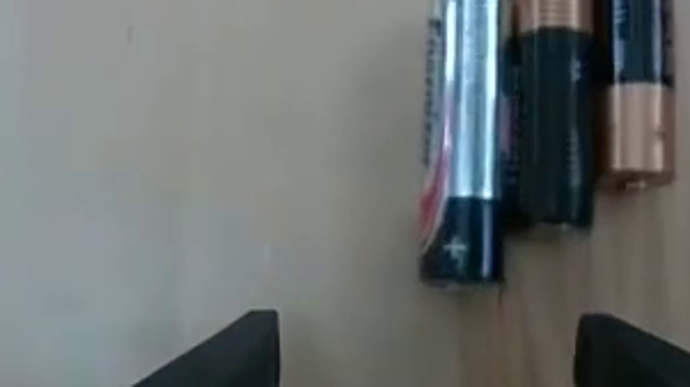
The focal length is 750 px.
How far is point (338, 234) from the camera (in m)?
0.122
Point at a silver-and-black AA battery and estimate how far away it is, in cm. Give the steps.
Location: (464, 37)
Opposite edges: (426, 133), (501, 134)
Apparent size = √((501 − 426)² + (134 − 133)²) = 75 px
Real size ≈ 1.2 cm
Distance from the camera = focal length × real size ÷ apparent size = 750 × 1.2 ÷ 75 = 12.0 cm
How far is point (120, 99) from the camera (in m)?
0.121
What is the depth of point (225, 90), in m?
0.123
